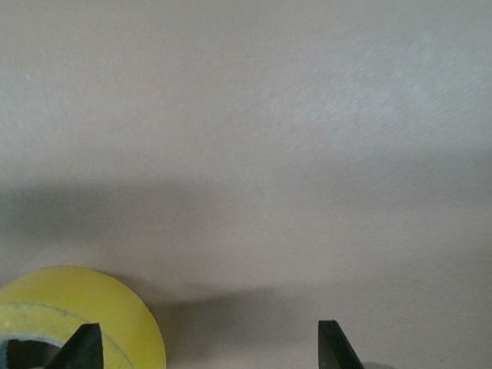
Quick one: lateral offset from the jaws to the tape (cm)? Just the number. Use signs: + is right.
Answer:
-7
